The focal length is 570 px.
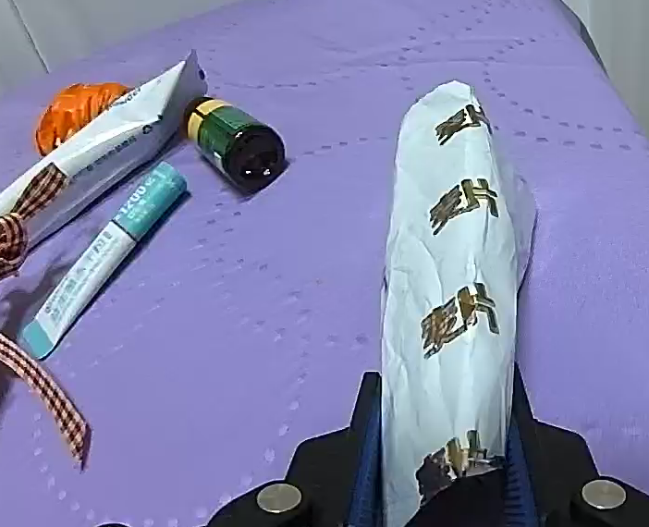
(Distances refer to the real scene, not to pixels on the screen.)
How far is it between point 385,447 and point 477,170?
63mm

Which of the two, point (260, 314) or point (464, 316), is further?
point (260, 314)

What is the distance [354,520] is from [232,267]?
119 mm

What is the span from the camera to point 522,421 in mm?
90

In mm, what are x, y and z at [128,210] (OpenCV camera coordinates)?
(-76, -20, 209)

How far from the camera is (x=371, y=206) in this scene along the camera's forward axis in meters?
0.185

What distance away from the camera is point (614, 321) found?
129 mm

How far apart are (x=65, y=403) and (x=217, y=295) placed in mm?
63

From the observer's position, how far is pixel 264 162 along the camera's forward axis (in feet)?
0.666

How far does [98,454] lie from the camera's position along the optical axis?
153 millimetres

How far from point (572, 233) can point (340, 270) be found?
0.226 feet

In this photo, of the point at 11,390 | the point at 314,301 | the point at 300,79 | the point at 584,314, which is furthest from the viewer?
the point at 300,79

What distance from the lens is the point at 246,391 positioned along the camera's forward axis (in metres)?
0.150

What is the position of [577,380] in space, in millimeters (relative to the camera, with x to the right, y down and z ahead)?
(58, 28, 122)

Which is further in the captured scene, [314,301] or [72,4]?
[72,4]

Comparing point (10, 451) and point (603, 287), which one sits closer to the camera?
point (603, 287)

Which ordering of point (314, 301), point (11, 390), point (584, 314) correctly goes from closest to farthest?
point (584, 314) < point (314, 301) < point (11, 390)

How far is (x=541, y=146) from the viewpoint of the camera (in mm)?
181

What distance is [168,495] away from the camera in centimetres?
13.7

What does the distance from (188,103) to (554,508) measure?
22.8 cm

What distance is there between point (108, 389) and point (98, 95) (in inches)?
6.25

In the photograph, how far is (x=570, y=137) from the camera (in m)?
0.181

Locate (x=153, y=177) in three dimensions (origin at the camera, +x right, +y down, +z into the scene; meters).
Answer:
(-0.068, -0.033, 0.215)
